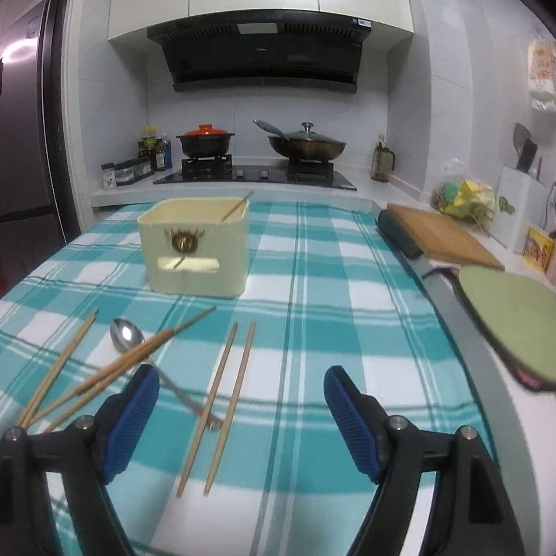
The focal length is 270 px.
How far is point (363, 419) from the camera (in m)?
0.076
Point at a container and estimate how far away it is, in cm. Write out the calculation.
Position in the image: (195, 255)
Edges: (142, 248), (248, 247)
Size in pixels = √((248 - 142)² + (248 - 247)²) = 106 px
Physical size ≈ 16.0 cm
Depth = focal length · physical size / size in pixels = 270 · 16.0 / 106 = 40.8 cm
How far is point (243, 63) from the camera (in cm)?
85.6
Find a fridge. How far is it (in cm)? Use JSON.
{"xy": [29, 180], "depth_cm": 82.0}
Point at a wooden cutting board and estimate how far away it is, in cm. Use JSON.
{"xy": [442, 239], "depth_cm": 42.6}
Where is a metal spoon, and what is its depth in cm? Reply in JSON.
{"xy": [126, 336], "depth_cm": 31.5}
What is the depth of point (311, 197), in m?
0.774
